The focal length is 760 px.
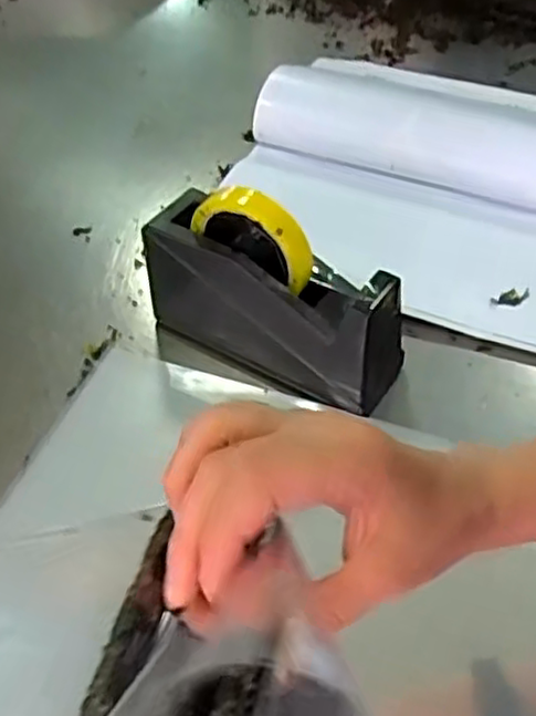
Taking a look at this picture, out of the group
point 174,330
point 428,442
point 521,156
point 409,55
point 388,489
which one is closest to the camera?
point 388,489

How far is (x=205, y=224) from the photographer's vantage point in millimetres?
555

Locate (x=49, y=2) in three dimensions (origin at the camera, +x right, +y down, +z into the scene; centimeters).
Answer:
(-30.2, -49.0, 107.1)

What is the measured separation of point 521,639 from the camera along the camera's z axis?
0.556 meters

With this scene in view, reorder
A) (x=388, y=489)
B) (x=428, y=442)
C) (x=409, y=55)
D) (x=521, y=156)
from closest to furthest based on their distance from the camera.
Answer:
(x=388, y=489) → (x=428, y=442) → (x=521, y=156) → (x=409, y=55)

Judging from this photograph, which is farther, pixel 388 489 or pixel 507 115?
pixel 507 115

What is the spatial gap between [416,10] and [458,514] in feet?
2.925

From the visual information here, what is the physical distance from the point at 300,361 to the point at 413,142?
0.967 ft

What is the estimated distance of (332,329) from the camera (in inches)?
20.76

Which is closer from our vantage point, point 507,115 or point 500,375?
point 500,375

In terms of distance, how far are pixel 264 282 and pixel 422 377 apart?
15.0 centimetres

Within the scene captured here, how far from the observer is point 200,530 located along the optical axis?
257 millimetres

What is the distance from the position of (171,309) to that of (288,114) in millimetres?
281

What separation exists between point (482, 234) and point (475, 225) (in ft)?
0.044

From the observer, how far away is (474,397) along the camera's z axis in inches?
22.68

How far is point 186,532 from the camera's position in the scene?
0.264 meters

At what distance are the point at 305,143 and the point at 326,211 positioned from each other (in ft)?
0.352

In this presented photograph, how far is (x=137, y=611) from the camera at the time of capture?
0.909ft

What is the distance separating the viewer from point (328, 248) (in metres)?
0.669

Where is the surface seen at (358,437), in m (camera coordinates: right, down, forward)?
(0.032, 0.028, 0.265)

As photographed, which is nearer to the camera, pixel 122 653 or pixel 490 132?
pixel 122 653

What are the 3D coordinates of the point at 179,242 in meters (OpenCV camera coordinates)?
(-0.064, -0.084, 0.558)

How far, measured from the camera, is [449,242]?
0.676 meters
